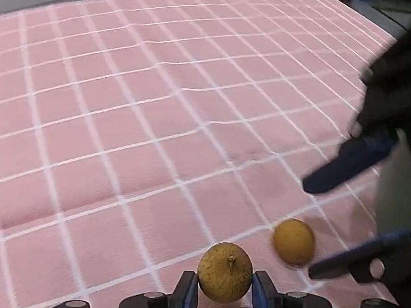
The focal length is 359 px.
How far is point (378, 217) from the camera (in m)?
0.21
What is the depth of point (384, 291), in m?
0.21
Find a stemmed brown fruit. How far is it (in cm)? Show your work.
Location: (225, 272)
Edges: (204, 294), (246, 252)
Apparent size = √((246 − 204)² + (294 − 252)²) = 59 px
Actual size ≈ 2.7 cm
Distance from the camera = focal length × actual size / apparent size = 359 × 2.7 / 59 = 16.4 cm
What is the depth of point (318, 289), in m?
0.20
